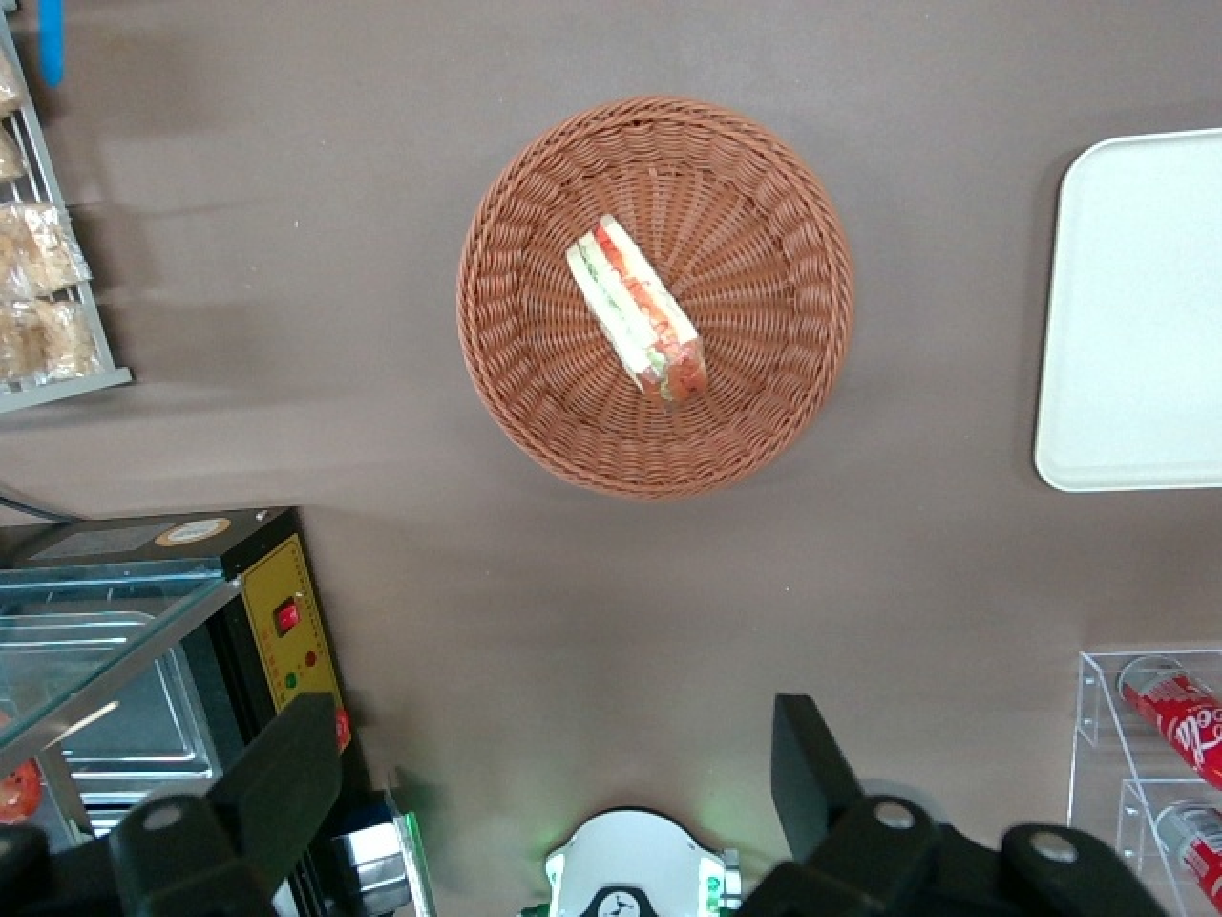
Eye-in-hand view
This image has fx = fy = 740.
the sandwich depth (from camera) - 516mm
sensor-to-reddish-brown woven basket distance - 604mm
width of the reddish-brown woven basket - 292mm
